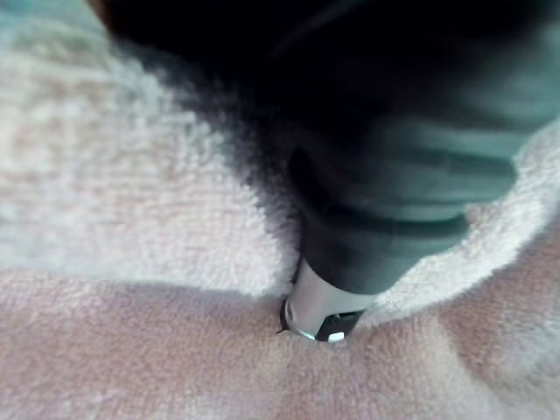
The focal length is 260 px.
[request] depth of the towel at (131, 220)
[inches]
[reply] 4.0 inches
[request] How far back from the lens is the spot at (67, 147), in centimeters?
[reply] 8.5 centimeters
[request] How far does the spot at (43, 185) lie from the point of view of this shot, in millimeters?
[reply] 88 millimeters
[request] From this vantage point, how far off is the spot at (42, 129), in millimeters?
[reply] 82 millimeters
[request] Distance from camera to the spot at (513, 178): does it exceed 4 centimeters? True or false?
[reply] true
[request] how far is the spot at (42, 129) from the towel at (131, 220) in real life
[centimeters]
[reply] 3.8 centimeters
